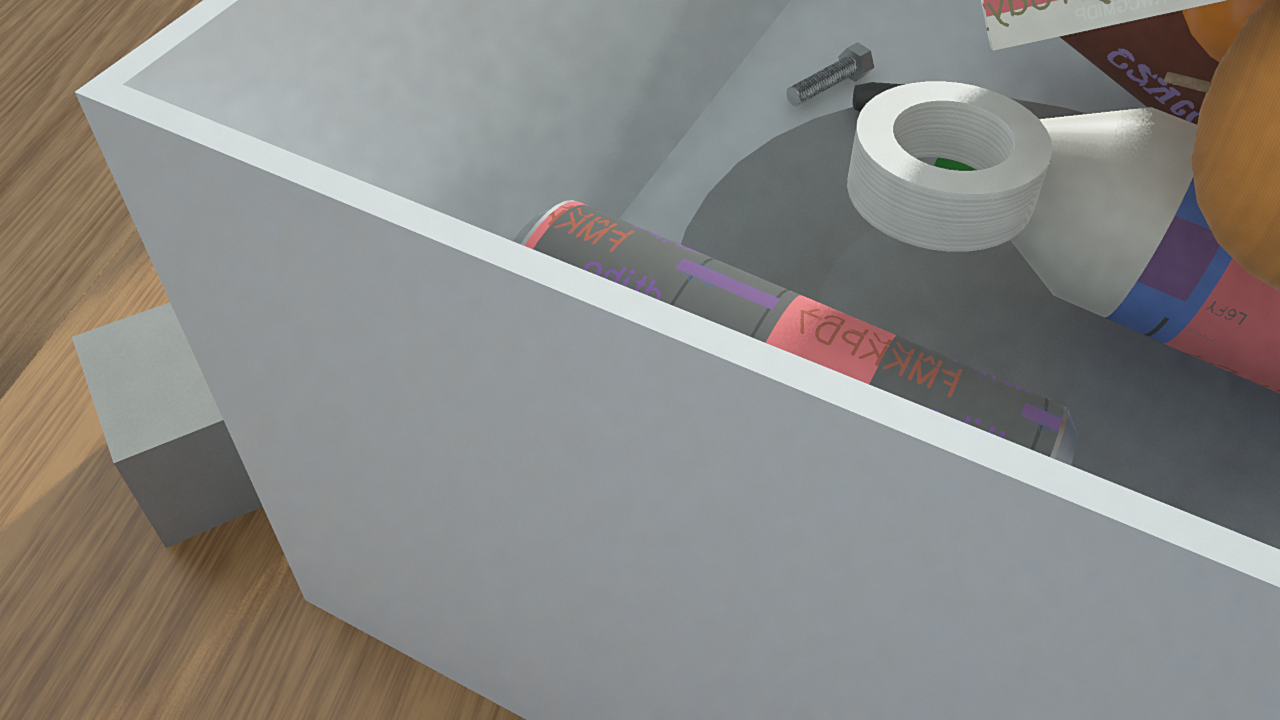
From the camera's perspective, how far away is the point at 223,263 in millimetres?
187

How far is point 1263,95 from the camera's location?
0.771 feet

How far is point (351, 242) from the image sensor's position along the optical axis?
0.163m

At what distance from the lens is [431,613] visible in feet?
0.856

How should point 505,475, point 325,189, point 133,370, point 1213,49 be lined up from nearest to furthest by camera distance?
point 325,189, point 505,475, point 133,370, point 1213,49

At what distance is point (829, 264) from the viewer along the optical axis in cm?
37.9

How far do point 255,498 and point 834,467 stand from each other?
0.221 m

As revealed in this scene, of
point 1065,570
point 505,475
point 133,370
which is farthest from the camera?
point 133,370

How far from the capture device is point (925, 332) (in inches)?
14.21

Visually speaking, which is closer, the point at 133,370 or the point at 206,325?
the point at 206,325

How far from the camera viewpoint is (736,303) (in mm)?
248

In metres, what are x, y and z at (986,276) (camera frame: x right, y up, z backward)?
(0.119, 0.029, -0.378)

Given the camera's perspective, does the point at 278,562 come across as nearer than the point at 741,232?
Yes

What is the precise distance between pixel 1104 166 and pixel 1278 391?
0.084 meters

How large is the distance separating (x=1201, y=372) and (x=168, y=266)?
0.307 metres

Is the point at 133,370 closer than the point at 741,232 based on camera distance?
Yes

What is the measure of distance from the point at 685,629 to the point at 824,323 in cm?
8.1

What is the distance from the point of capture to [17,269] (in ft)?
4.065

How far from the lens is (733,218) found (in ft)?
1.244

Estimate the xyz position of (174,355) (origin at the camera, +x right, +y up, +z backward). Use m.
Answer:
(-0.127, 0.001, -0.301)

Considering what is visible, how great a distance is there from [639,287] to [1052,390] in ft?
0.540

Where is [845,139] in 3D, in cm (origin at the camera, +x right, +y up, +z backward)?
(7.6, 8.2, -40.8)

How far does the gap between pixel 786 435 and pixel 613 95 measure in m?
0.227
